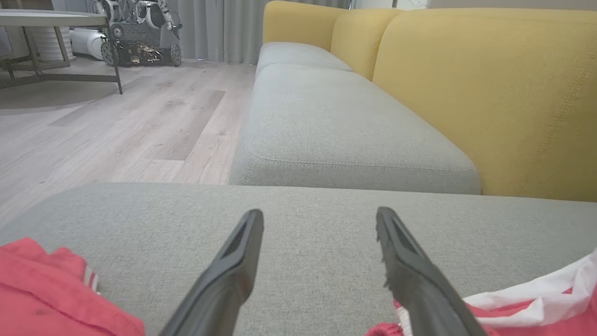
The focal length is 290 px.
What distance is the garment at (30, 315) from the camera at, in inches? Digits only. 5.8
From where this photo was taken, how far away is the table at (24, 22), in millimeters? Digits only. 1513
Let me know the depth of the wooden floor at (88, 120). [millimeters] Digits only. 1540
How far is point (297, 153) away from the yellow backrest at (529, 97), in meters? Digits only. 0.500
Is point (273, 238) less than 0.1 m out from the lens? Nope
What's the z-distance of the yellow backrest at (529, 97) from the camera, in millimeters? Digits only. 573
